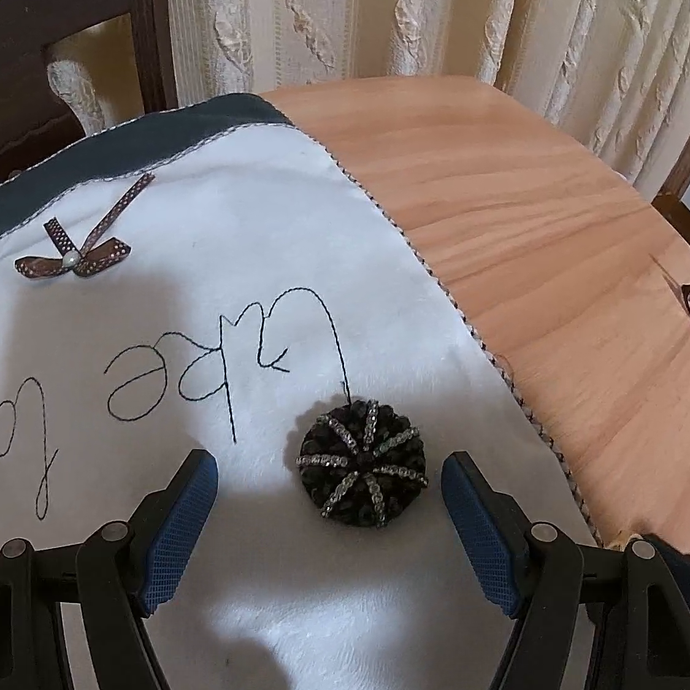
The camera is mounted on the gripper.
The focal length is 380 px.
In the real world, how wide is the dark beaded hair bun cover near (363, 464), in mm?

~40 millimeters

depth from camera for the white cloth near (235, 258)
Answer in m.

~0.167 meters

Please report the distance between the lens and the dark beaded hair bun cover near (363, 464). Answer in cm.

~11.2 centimeters

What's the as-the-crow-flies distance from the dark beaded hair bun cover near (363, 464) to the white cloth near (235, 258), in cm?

~11.0 centimeters

